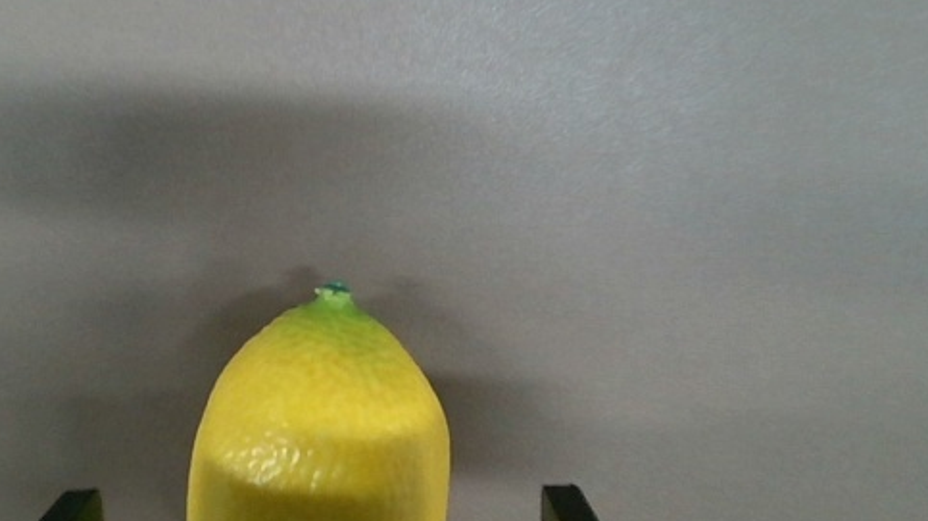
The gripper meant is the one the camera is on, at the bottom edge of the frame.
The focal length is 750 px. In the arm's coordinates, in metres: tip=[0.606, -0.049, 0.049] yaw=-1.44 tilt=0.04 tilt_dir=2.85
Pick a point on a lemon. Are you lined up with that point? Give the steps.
Lemon: at (319, 466)
Where the gripper would land: (324, 498)
Gap right in the picture ~ 0.000 m
Gap up in the picture ~ 0.011 m
Picture right, in the arm's axes = (cos(yaw), sin(yaw)) = (cos(-1.44), sin(-1.44)) = (0.130, -0.991)
Picture up, in the arm's axes = (-sin(yaw), cos(yaw)) = (0.991, 0.130)
Move = gap right * picture right + gap up * picture up = 0.000 * (0.130, -0.991) + 0.011 * (0.991, 0.130) = (0.011, 0.001) m
Target = tip + move = (0.606, -0.049) + (0.011, 0.001) = (0.617, -0.048) m
Distance to move = sqrt(0.011**2 + 0.001**2) = 0.011 m
Lined up (within 0.02 m)? 0.011 < 0.02, so yes
